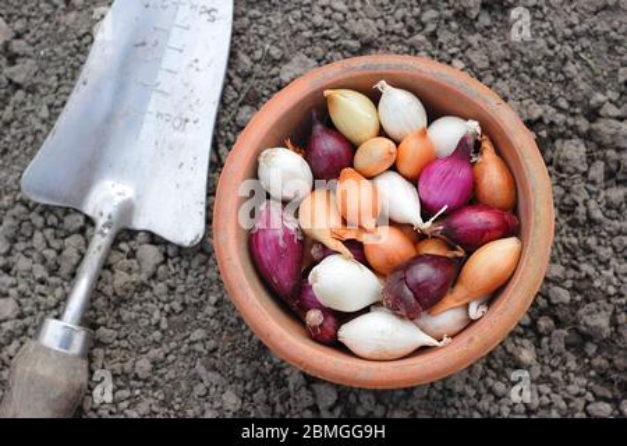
Find the real distance, not the image one, between the brown onion bulb seen at x=493, y=179 and the terracotta pot seen at x=436, y=103. Answer in inches. Round it. Answer: approx. 2 inches
How far from the camera would you say the spot at x=431, y=85 is? Answer in inches. Round it. Answer: approx. 24 inches
Find the depth of the white onion bulb seen at x=383, y=336. Answer in inches. Round it. Answer: approx. 23 inches
From the camera, how far is the red onion bulb seen at x=277, y=248? Answer in inches. Round it. Answer: approx. 24 inches
